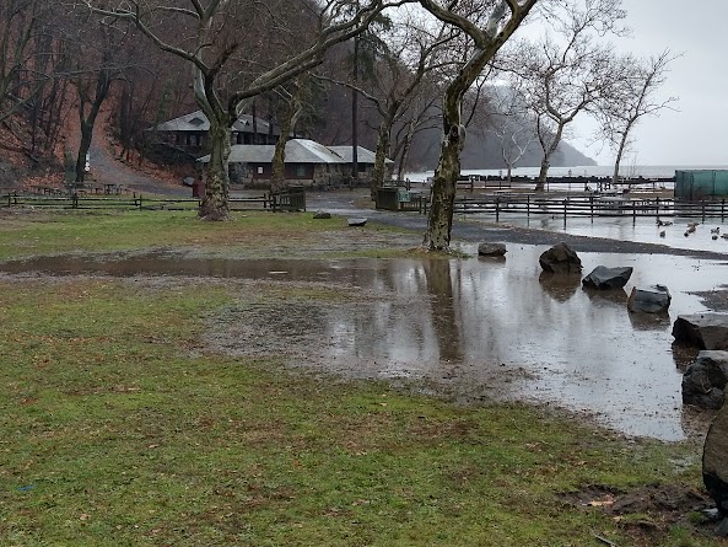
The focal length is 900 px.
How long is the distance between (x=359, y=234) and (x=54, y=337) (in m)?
19.2

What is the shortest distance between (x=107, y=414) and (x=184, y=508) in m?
2.43

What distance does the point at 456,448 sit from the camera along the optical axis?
744 cm

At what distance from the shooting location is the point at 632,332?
44.2 ft

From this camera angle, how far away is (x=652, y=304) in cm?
1539

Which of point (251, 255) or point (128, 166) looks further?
point (128, 166)

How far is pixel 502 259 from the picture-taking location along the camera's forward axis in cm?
2328

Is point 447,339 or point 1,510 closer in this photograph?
point 1,510

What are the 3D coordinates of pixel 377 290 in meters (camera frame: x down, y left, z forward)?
(0.32, -0.25, 17.03)

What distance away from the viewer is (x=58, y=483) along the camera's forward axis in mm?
6285

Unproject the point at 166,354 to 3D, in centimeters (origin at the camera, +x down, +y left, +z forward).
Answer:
(97, 238, 1076)

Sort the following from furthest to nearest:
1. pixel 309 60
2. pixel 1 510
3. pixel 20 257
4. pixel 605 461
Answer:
pixel 309 60 → pixel 20 257 → pixel 605 461 → pixel 1 510

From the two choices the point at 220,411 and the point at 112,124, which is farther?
the point at 112,124

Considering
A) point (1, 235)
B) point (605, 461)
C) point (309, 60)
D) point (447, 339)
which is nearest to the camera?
point (605, 461)

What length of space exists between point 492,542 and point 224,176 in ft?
98.5

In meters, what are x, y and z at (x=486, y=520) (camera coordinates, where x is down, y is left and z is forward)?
(1.60, -0.80, 5.92)

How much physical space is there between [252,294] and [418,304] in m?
3.03

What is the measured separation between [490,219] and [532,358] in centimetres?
2966

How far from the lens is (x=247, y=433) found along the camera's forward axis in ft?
25.1

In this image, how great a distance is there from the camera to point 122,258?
21.6m

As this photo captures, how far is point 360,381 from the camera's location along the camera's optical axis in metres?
9.76

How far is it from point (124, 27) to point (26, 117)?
405 inches

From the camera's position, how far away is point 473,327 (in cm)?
1346
